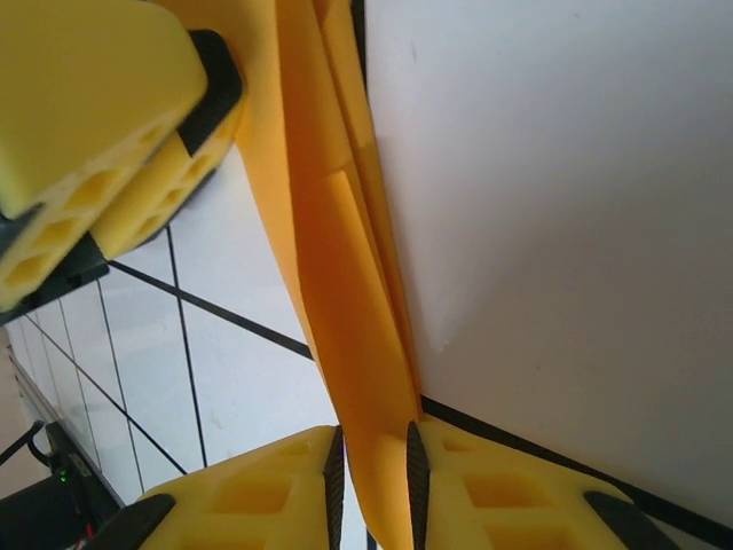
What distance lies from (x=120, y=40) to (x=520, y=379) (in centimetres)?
8.8

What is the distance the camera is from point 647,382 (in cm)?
6.7

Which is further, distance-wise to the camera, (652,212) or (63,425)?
(63,425)

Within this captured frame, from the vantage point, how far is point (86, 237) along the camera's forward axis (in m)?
0.117

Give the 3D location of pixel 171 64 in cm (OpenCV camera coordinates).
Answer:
(-3.3, -3.7, 7.6)

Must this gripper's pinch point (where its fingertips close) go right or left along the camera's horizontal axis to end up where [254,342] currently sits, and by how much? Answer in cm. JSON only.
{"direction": "left", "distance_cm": 3.7}

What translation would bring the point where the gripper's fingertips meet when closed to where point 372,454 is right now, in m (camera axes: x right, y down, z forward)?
(-0.001, 0.006, 0.011)

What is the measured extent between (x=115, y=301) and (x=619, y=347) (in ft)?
0.775

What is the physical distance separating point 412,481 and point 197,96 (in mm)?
83

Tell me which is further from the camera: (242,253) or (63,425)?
(63,425)

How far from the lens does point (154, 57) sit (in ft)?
0.245

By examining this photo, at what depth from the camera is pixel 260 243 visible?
0.128 metres

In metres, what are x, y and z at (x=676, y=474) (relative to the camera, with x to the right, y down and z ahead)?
(0.046, 0.029, 0.067)

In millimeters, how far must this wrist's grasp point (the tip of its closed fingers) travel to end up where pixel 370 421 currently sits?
9

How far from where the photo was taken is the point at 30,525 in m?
0.355

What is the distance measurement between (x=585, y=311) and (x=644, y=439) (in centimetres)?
2.2

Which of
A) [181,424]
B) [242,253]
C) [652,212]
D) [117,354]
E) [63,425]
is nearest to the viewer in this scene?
[652,212]

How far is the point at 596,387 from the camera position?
2.85 inches

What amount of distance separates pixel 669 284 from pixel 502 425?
40mm

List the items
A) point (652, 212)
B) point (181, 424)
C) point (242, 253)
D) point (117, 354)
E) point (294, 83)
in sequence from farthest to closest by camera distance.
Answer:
point (117, 354) → point (181, 424) → point (242, 253) → point (294, 83) → point (652, 212)

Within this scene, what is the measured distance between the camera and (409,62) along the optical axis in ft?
0.267

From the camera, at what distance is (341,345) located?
0.100 m

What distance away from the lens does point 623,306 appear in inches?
2.62

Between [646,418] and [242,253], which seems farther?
[242,253]

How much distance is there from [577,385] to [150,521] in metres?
0.066

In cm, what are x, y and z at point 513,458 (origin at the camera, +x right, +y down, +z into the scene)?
(2.4, 2.9, 7.2)

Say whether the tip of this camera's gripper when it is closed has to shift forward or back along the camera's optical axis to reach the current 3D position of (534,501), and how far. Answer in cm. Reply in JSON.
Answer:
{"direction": "back", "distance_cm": 2.6}
